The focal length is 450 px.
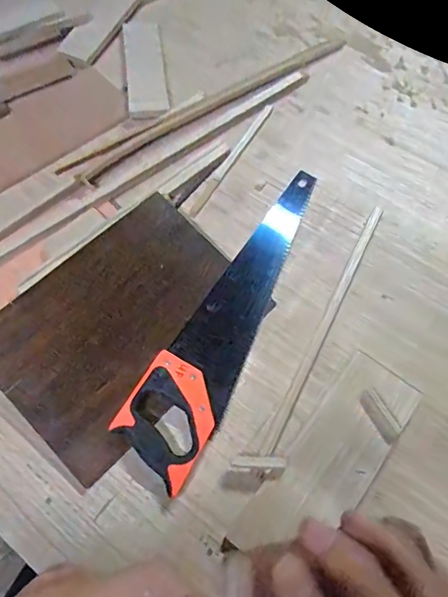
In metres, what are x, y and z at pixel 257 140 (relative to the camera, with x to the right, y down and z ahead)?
(0.060, -0.280, 0.804)

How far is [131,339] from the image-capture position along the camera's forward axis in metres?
0.615

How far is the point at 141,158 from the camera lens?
0.766 m

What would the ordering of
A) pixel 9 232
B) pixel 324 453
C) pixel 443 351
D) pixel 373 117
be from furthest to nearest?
pixel 373 117 → pixel 9 232 → pixel 443 351 → pixel 324 453

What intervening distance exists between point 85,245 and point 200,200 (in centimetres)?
20.2

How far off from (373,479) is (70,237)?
0.532 metres

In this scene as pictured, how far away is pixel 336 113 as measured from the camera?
84.5cm

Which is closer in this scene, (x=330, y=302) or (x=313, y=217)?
(x=330, y=302)

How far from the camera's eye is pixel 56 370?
1.953ft

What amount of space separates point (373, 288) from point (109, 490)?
0.455 meters

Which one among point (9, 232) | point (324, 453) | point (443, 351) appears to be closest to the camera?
point (324, 453)

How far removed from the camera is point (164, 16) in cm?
93.9

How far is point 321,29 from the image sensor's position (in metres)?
0.925

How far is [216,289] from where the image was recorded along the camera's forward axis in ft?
2.160

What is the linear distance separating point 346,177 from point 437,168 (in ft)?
0.561

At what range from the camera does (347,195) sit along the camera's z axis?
74.4 centimetres

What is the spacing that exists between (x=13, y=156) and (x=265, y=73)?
50.8cm

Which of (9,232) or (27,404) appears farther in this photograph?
(9,232)

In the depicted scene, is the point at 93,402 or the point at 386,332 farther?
the point at 386,332

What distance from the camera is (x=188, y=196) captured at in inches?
29.39

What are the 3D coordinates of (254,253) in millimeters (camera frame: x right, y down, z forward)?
(47, -69, 693)

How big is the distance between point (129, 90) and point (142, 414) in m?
0.594

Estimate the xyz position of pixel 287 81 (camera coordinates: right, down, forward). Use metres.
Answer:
(0.122, -0.414, 0.868)
